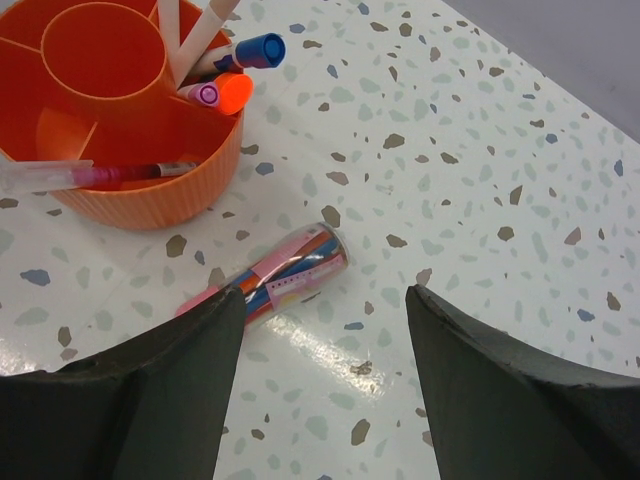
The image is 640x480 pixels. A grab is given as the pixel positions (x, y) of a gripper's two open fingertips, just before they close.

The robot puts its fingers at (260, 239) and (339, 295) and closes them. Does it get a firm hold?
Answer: Yes

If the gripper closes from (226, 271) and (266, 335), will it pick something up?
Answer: Yes

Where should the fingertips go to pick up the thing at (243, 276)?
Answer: [[260, 240], [312, 314]]

